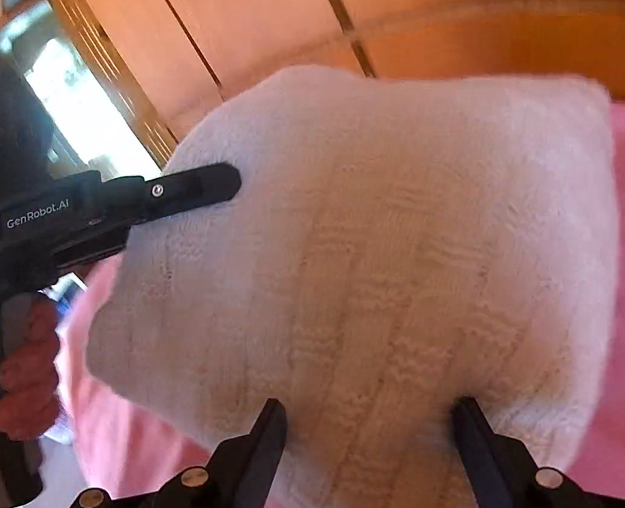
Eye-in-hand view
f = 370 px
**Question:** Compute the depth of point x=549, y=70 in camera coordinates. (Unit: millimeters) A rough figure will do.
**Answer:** 314 millimeters

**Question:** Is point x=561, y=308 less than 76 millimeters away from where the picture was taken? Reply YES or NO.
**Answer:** NO

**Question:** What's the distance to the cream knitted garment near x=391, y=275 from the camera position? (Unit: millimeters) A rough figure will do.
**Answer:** 117 millimeters

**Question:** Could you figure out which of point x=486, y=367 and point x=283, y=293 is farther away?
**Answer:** point x=283, y=293

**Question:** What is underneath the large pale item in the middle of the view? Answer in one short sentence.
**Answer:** A pink cloth is underneath it.

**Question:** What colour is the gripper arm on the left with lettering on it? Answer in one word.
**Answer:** Black

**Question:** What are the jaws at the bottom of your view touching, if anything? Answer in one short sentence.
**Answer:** They are touching a cream knitted item.

